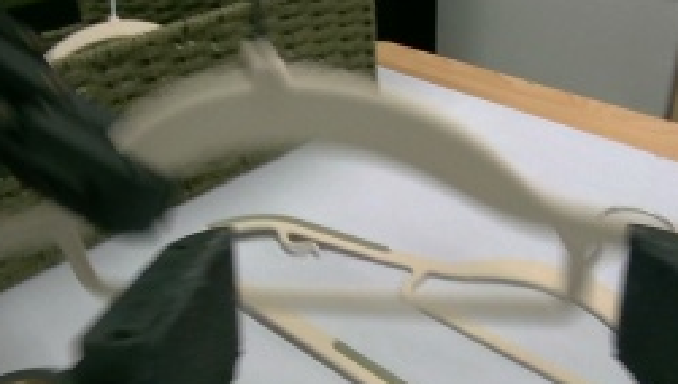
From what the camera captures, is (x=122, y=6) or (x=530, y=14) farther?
(x=530, y=14)

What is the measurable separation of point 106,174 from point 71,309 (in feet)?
0.735

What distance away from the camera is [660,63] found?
4.499ft

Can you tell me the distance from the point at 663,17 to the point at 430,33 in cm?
54.1

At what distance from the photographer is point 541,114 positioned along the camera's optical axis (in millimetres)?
524

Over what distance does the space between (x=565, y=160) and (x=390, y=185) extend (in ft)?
0.422

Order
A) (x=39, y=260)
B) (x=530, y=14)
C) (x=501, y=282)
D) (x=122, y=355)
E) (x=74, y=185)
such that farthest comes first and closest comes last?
1. (x=530, y=14)
2. (x=39, y=260)
3. (x=501, y=282)
4. (x=74, y=185)
5. (x=122, y=355)

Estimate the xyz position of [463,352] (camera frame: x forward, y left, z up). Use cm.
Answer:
(28.2, -6.2, -7.9)

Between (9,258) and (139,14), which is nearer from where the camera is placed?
(9,258)

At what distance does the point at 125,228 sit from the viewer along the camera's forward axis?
6.45 inches

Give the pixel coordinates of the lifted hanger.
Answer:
(349, 117)

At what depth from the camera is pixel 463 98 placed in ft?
1.710

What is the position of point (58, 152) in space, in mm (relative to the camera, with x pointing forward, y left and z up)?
(158, 73, 10)

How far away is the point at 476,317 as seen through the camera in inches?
11.80

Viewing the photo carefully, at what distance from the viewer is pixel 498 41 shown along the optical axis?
5.416 ft

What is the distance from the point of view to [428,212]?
38.5 cm

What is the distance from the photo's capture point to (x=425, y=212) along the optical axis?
385 mm

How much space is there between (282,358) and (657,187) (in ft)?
0.878
